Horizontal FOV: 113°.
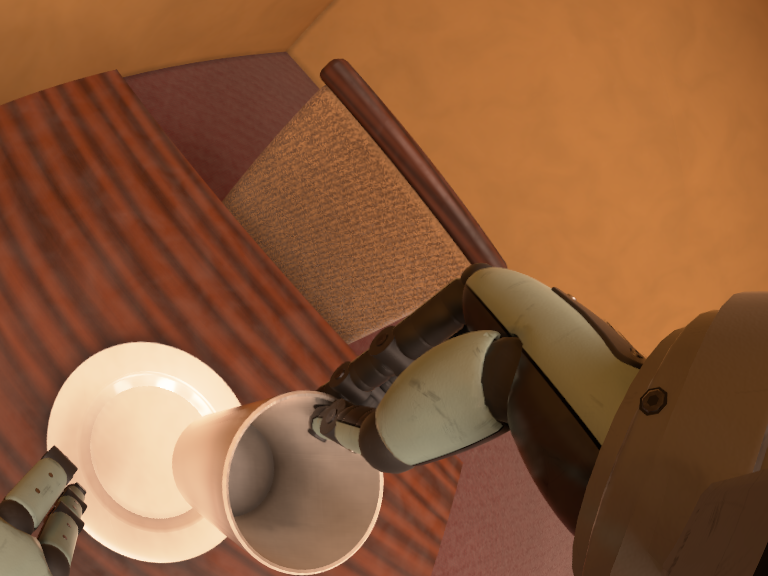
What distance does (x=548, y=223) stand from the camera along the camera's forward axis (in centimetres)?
257.5

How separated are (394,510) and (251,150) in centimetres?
175.3

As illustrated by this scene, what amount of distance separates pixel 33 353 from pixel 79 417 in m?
0.09

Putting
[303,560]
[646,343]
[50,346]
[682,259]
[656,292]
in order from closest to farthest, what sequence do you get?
[303,560] < [50,346] < [682,259] < [656,292] < [646,343]

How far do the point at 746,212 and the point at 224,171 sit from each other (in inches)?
131.61

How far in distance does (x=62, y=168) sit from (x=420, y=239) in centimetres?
60.5

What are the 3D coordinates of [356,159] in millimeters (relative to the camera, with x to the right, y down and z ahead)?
(-48, -225, 657)

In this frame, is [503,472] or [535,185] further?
[535,185]

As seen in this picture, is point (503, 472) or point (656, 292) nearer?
point (503, 472)

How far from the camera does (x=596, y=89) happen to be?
1968 mm

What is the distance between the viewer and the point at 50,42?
0.80 m

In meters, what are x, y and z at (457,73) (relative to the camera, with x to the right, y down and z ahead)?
(0.474, -1.384, 2.228)

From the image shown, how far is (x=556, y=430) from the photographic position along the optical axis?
0.06 m

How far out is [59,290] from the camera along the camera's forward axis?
0.35 metres

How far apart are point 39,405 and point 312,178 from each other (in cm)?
58.2

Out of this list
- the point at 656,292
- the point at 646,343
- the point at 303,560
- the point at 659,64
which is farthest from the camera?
the point at 646,343

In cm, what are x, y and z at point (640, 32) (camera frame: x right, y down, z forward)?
(156.2, -155.6, 165.2)

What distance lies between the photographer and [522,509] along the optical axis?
2210 mm

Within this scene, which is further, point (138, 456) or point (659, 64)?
point (659, 64)

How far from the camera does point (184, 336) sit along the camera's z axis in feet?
1.52

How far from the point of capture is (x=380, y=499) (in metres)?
0.14

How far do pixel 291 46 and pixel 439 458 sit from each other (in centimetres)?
305.7

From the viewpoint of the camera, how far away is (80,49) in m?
0.96
